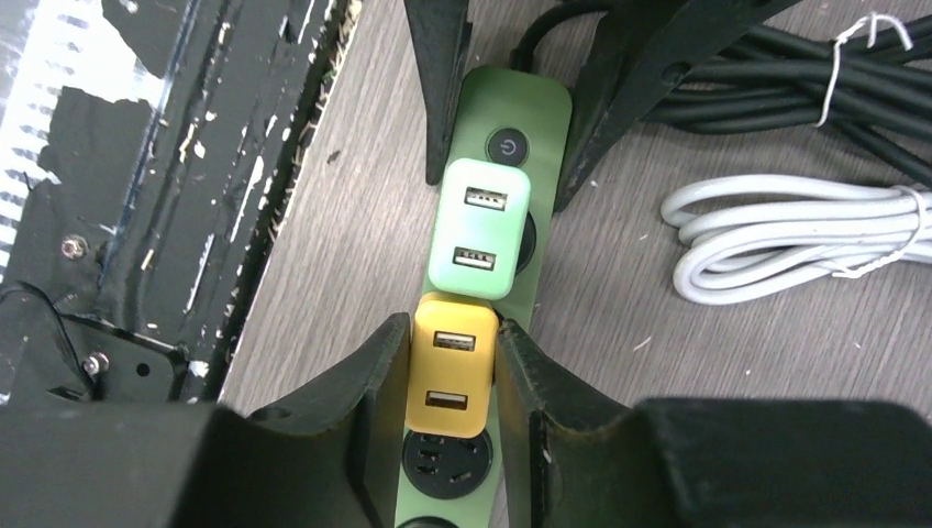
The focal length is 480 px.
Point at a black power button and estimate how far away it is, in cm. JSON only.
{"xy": [506, 147], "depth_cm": 18.5}
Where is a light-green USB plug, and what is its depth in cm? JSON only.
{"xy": [487, 187], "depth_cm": 14.0}
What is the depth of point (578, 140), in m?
0.172
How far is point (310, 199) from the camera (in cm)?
21.9
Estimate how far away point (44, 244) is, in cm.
21.9
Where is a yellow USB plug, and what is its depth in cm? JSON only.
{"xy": [454, 319], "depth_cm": 14.1}
